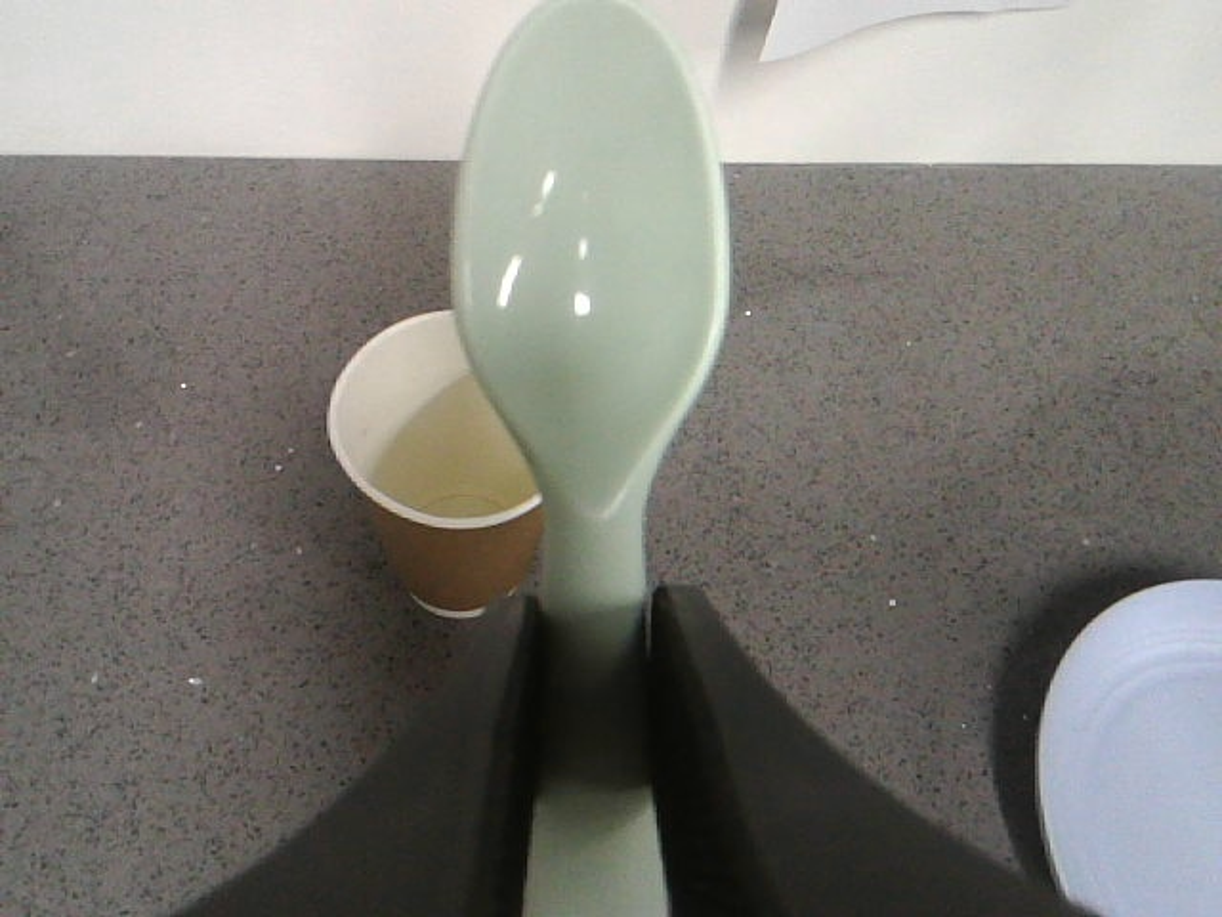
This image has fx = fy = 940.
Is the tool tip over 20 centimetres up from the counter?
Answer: yes
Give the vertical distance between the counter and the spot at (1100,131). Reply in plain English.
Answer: It's 2.9 centimetres up.
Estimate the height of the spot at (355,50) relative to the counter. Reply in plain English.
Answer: It's 7.6 centimetres up.
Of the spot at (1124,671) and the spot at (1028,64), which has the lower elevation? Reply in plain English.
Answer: The spot at (1124,671) is lower.
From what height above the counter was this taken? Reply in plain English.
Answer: It's 40.4 centimetres up.
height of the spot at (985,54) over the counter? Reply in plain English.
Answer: Its height is 8.4 centimetres.
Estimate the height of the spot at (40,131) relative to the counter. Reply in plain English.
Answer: Its height is 1.8 centimetres.
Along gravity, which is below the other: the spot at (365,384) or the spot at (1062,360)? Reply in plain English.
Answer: The spot at (1062,360) is lower.
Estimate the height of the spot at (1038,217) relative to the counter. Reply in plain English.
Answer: It's 0.0 centimetres up.
